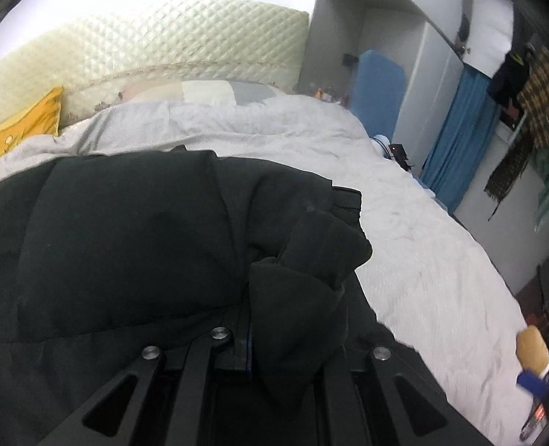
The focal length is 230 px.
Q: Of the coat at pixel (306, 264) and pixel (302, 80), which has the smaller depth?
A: coat at pixel (306, 264)
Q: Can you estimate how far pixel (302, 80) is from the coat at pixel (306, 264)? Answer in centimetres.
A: 127.2
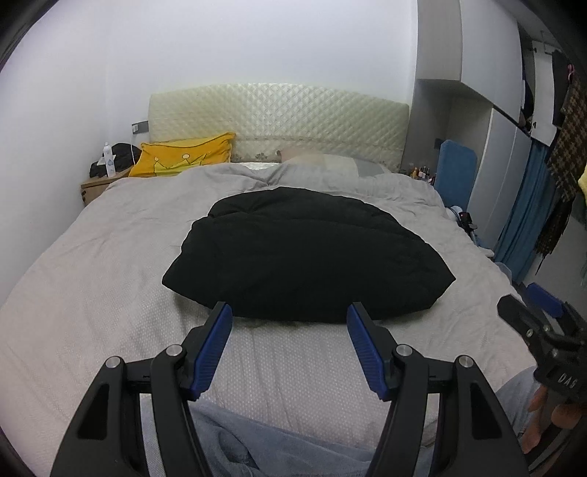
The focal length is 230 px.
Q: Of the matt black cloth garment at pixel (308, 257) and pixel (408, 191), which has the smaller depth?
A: matt black cloth garment at pixel (308, 257)
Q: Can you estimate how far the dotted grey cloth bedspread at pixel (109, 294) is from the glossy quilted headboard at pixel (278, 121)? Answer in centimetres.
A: 125.8
